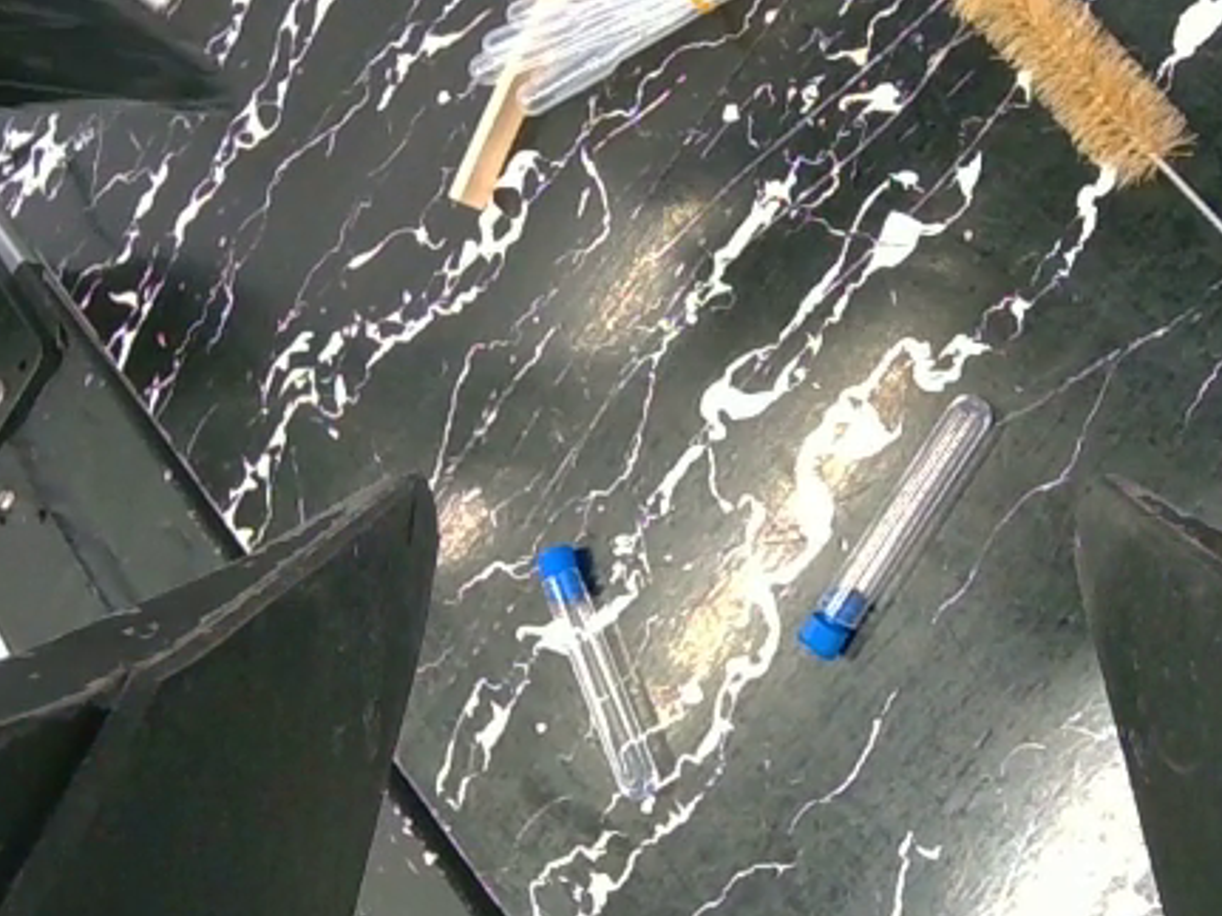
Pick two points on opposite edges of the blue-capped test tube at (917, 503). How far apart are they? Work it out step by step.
Actual size ≈ 8.7 cm
Endpoints: (818, 653), (984, 403)
Size in pixels = √((984 - 818)² + (653 - 403)²) = 300 px
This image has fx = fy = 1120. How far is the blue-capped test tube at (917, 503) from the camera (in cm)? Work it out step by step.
Depth = focal length × actual size / size in pixels = 1120 × 8.7 / 300 = 32.5 cm
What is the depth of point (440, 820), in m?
0.383
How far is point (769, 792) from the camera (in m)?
0.332
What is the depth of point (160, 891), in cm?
8.1
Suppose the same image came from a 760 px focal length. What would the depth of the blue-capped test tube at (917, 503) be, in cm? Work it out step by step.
Depth = focal length × actual size / size in pixels = 760 × 8.7 / 300 = 22.0 cm
